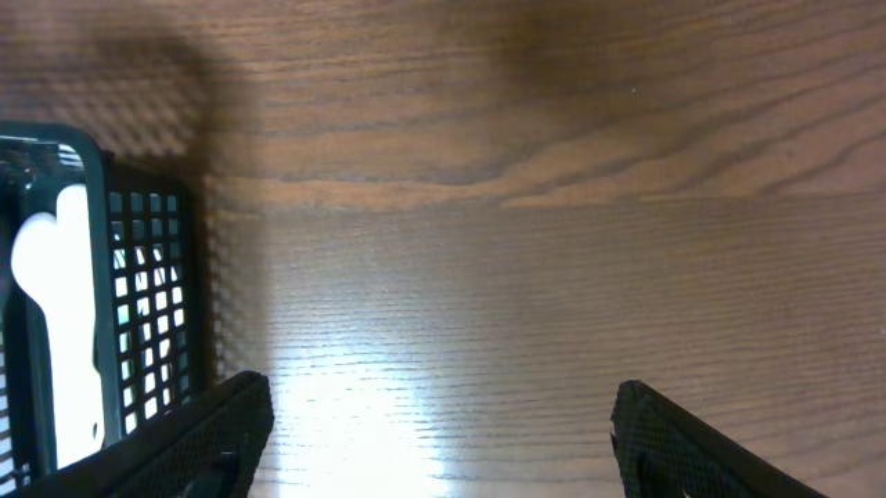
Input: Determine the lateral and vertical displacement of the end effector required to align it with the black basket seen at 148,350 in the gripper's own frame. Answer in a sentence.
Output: The alignment correction needed for the black basket seen at 148,350 in the tool frame is 138 mm to the left and 61 mm down.
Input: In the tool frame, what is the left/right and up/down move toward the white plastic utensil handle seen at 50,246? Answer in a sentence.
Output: Shift 220 mm to the left and 33 mm down.
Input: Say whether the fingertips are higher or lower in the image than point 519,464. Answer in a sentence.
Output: In the image, the fingertips appear higher than point 519,464.
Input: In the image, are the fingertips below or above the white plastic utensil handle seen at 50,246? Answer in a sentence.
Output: In the image, the fingertips are below the white plastic utensil handle seen at 50,246.
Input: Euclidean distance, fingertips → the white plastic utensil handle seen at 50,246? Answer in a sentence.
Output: I estimate 271 mm.
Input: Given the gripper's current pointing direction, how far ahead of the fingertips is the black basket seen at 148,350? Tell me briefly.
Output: 99 mm ahead.
